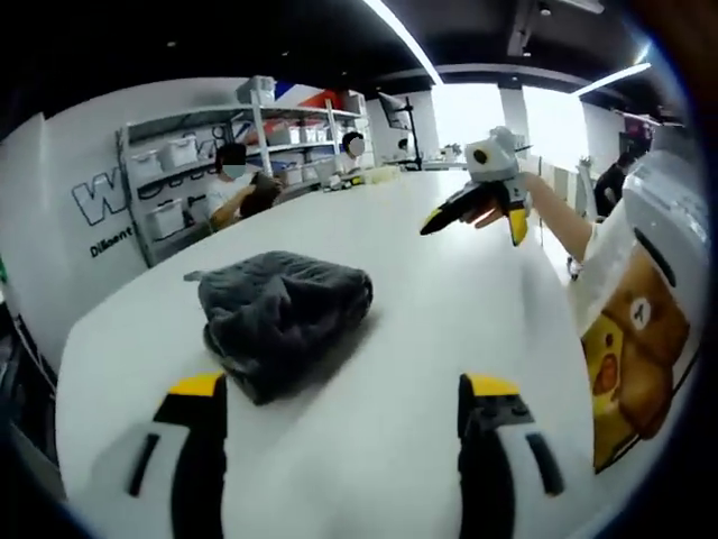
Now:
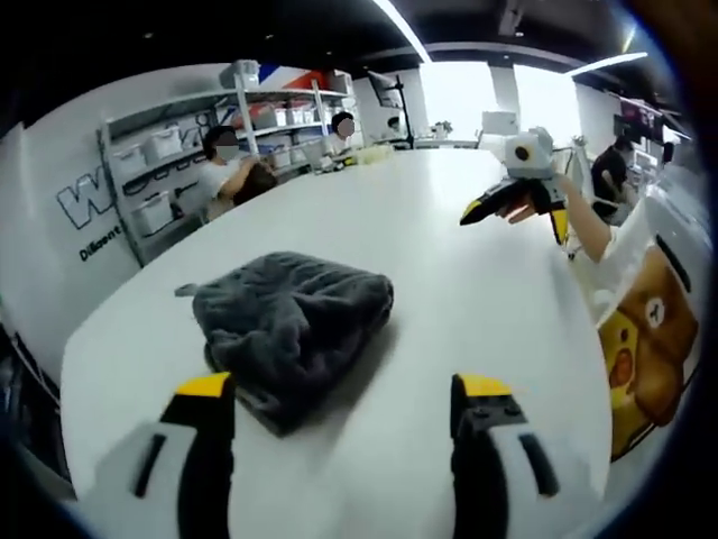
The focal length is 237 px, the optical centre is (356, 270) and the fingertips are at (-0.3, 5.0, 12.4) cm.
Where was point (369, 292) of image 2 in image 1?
[347, 280]
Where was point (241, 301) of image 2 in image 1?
[240, 287]
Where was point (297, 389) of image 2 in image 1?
[275, 350]
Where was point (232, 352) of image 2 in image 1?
[226, 324]
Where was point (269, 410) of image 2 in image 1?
[249, 372]
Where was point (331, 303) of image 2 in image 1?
[313, 286]
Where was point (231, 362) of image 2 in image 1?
[225, 334]
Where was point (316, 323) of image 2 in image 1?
[297, 300]
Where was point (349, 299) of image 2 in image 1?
[329, 284]
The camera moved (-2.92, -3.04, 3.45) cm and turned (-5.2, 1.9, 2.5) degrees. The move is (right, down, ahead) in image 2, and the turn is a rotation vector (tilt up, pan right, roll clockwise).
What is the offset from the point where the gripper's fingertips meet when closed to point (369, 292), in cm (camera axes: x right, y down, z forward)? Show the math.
Same point in image 1: (347, 280)
Lens distortion: small
With the camera's turn undone = (347, 280) rotated by (5.2, -1.9, -2.5) degrees = (339, 259)
Disparity in y = 259 − 292 = -33 px
Pixels from centre = 259 − 270 = -11 px
Depth = (focal length × move down − pixels from centre × move ahead) ÷ disparity = (237 × (-3.04) − (-11) × 3.45) ÷ (-33) = (-720.48 − (-37.95)) ÷ (-33) = -682.53 ÷ (-33) = 20.7 cm
Right of the camera = (x − centre x) × depth ÷ focal length = (369 − 356) × 20.7 ÷ 237 = 1.1 cm
Down from the camera = (y − centre y) × depth ÷ focal length = (292 − 270) × 20.7 ÷ 237 = 1.9 cm
From the fingertips = (right, down, depth) − fingertips = (1.1, 1.9, 20.7) − (-0.3, 5.0, 12.4) = (1.4, -3.1, 8.3) cm
If I closed now, would that point be between the fingertips? no
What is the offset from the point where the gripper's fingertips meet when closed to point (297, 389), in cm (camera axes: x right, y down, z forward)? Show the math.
Same point in image 1: (275, 350)
Lens distortion: too large to triangulate
Depth ≈ 16.5 cm
Right of the camera ≈ -4.6 cm
Down from the camera ≈ 9.3 cm
From the fingertips = (right, down, depth) − fingertips = (-4.6, 9.3, 16.5) − (-0.3, 5.0, 12.4) = (-4.3, 4.3, 4.1) cm
If I closed now, would that point be between the fingertips? no
